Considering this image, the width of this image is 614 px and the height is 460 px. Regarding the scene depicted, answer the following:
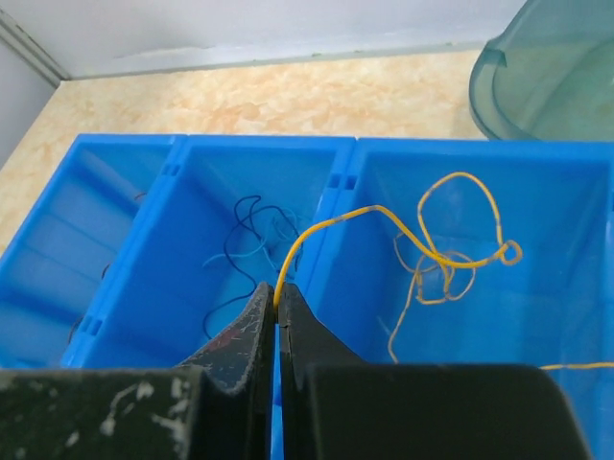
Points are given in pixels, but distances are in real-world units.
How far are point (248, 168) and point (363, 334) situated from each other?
6.28 inches

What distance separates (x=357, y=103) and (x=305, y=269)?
10.64 inches

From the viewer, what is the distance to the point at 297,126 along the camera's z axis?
0.471 meters

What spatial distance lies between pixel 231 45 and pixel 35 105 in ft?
1.439

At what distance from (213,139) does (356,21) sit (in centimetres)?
26.9

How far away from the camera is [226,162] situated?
34.6 cm

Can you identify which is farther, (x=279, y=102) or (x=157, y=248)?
(x=279, y=102)

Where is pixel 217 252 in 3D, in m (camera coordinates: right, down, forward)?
(-0.084, 0.021, 0.385)

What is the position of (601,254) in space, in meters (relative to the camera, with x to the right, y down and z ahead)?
(0.142, 0.012, 0.204)

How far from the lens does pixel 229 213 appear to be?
1.287ft

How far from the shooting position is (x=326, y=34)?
52.1 centimetres

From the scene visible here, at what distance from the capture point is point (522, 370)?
35mm

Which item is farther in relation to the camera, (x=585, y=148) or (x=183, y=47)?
(x=183, y=47)

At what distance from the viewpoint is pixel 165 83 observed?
2.014 ft

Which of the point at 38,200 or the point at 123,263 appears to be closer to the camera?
the point at 123,263

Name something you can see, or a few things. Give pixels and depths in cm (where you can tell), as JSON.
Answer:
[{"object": "yellow cable", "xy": [363, 213]}, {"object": "bin", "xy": [480, 146], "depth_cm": 24.7}, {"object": "blue wires", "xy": [254, 234]}, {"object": "stray yellow strand", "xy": [613, 363]}]

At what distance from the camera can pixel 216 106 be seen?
0.542 meters

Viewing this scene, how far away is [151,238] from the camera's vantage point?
31.5 cm
